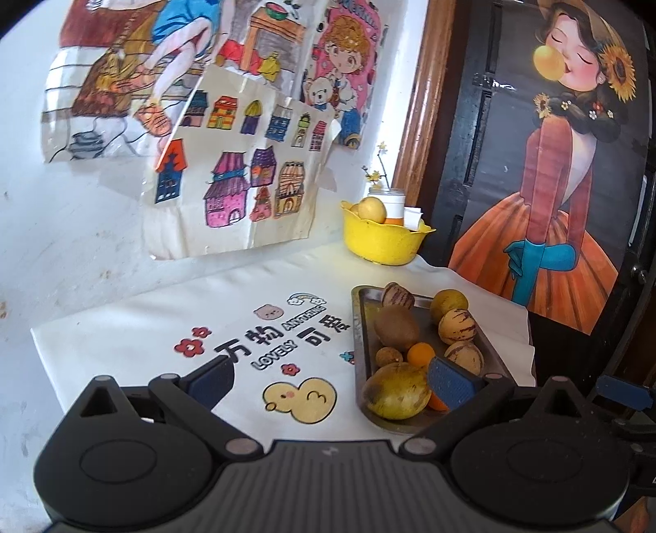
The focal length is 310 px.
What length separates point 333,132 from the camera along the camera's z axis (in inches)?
21.32

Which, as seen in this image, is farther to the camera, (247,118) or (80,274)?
(247,118)

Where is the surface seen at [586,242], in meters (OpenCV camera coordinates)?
(0.802, -0.130, 0.691)

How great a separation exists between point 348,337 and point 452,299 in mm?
174

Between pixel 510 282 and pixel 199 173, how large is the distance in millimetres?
908

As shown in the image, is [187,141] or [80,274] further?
[187,141]

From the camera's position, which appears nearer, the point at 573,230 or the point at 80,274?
the point at 80,274

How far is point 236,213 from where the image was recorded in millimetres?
441

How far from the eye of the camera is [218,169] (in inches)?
14.90

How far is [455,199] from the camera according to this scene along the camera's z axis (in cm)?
86.3

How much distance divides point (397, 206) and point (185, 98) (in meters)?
0.455

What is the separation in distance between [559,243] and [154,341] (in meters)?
1.021

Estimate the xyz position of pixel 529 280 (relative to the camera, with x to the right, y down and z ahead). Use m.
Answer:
(0.632, -0.013, 0.816)

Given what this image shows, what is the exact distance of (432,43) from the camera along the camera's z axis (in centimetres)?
56.0

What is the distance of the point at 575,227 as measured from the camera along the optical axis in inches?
27.56

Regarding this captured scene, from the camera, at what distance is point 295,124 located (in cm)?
46.2

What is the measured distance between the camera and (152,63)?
0.227 m
